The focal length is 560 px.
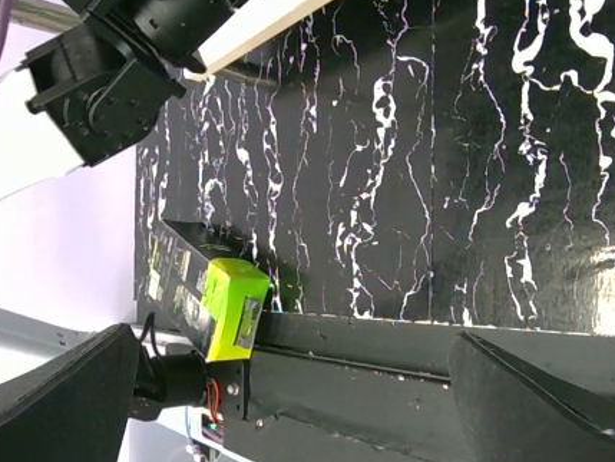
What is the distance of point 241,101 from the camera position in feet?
2.154

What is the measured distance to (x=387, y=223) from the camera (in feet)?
1.530

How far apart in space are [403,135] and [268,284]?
218 mm

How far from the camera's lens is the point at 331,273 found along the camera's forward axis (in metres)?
0.515

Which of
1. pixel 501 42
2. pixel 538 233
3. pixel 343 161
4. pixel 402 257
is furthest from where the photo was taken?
pixel 343 161

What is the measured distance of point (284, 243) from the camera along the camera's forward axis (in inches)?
22.61

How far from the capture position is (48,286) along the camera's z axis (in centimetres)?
86.1

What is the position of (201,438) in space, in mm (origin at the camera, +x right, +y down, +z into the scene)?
(-132, 258, 678)

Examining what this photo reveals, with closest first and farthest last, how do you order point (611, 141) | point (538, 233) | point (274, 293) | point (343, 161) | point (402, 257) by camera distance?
point (611, 141)
point (538, 233)
point (402, 257)
point (343, 161)
point (274, 293)

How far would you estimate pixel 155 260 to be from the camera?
0.687 m

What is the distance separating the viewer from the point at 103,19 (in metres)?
0.306

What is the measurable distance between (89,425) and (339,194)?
41.3 centimetres

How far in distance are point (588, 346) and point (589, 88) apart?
0.507 ft

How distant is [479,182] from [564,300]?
10.1 cm

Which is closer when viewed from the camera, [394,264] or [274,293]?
[394,264]

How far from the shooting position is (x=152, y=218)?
0.835m

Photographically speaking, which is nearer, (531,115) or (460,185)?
(531,115)

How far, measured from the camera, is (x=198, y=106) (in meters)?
0.740

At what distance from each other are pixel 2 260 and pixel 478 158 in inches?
28.31

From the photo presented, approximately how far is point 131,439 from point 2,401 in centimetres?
84.8

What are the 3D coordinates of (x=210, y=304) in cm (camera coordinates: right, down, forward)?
(-10.2, 7.7, 58.0)

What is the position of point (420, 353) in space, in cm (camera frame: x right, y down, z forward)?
(8.8, 9.6, 43.3)

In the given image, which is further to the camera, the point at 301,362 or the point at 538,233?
the point at 301,362
